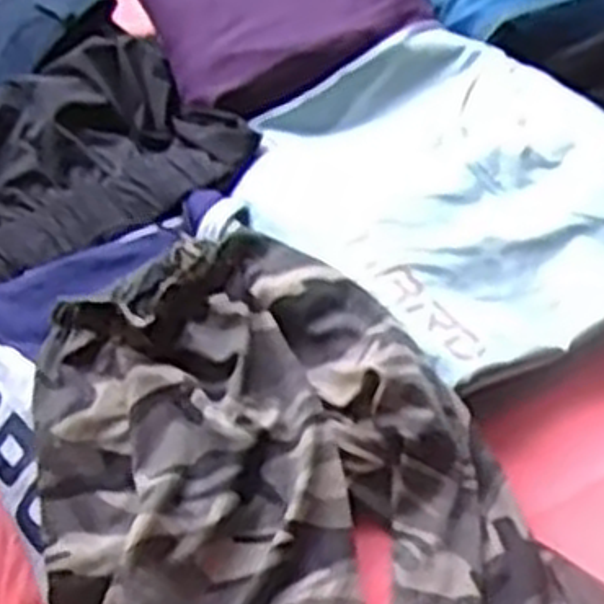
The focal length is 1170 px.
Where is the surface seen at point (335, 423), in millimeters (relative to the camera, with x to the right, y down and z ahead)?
(18, 65, 629)

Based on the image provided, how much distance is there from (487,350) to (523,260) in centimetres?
7.6

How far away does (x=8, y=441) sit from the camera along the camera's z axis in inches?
25.29

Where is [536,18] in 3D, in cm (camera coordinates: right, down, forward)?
(16.6, -20.1, 85.7)

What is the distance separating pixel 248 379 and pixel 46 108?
11.65 inches

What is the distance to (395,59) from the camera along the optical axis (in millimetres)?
814

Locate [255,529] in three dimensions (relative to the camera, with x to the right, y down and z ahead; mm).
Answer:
(-24, 117, 600)

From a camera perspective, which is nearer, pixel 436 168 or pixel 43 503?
pixel 43 503

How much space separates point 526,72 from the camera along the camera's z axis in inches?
32.36

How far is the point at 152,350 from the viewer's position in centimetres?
66.6

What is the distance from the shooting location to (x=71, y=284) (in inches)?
28.16

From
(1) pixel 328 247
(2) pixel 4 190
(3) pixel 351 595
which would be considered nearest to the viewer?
(3) pixel 351 595

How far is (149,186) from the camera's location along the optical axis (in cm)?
77.4

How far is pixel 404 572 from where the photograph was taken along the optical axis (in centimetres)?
58.8

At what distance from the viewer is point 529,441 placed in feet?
2.095

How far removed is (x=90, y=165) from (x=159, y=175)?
0.164 feet

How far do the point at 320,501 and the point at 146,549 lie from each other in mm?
93

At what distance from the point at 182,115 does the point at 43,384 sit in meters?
0.261

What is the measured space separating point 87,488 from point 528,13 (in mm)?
474

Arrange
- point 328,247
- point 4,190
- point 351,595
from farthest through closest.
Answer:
point 4,190 → point 328,247 → point 351,595

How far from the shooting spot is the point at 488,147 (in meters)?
0.770

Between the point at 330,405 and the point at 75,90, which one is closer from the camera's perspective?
the point at 330,405
